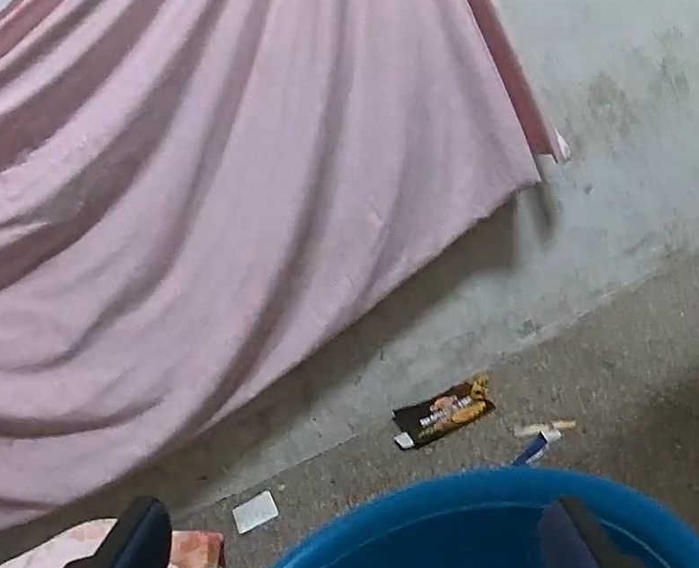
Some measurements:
### Checking: how far is the spot at [286, 451] from my camera right now?
around 120.7 centimeters

### Estimate the camera's range to the spot at [100, 49].
around 90.2 centimeters

### Please report the distance between the lens and the spot at [175, 427].
around 101.9 centimeters

### How far is the spot at [653, 507] from where the picture was taken?
around 21.2 centimeters

### How far is the spot at [331, 34] from where the picture was taken?
around 97.0 centimeters

